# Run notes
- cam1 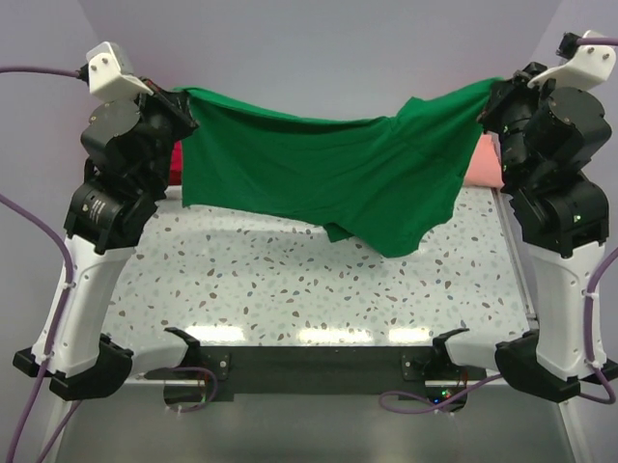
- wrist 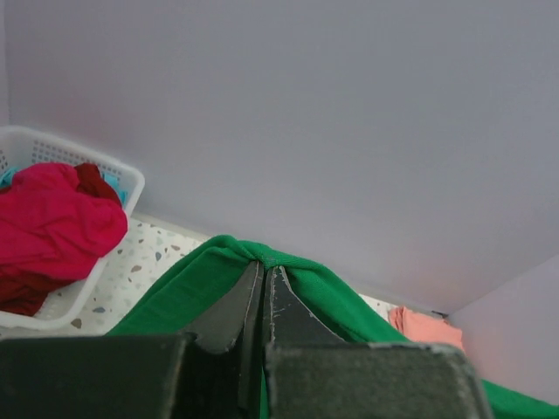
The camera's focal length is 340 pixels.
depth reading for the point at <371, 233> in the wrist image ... 0.79 m
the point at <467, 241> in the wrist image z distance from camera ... 0.80 m
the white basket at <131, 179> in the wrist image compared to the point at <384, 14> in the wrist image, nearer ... the point at <384, 14> in the wrist image
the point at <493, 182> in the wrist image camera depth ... 0.68 m
